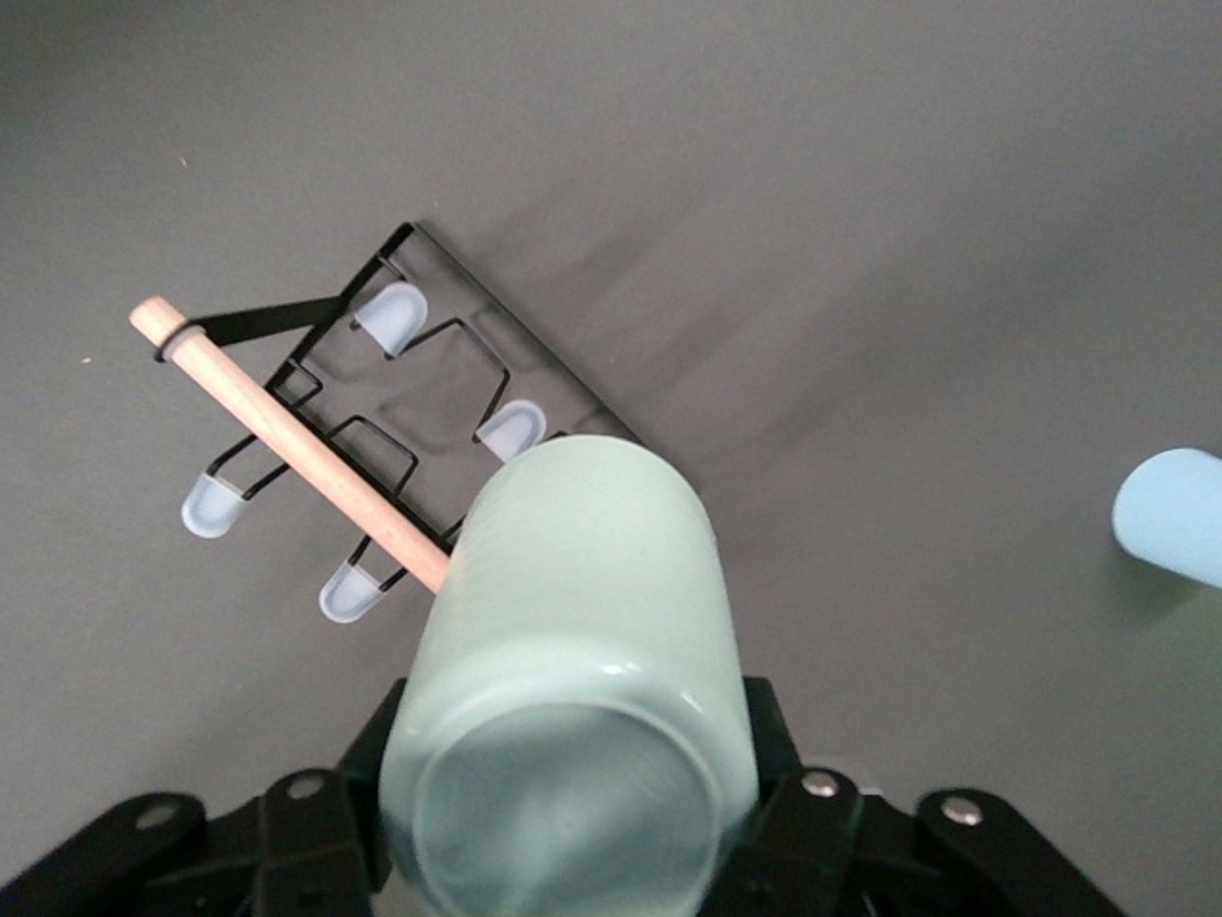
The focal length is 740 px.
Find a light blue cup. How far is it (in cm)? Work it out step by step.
Location: (1175, 518)
Edges: (1166, 451), (1166, 568)
Apparent span = 568 − 451 = 117 px
Physical span ≈ 7.3 cm
Distance = focal length × physical span / apparent span = 740 × 7.3 / 117 = 46.2 cm
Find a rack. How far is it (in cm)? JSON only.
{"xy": [556, 373], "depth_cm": 43.2}
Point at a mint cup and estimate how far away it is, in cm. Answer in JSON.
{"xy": [575, 652], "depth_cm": 10.4}
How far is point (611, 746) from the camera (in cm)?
10.5
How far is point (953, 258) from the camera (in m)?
0.424
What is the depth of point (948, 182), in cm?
41.3
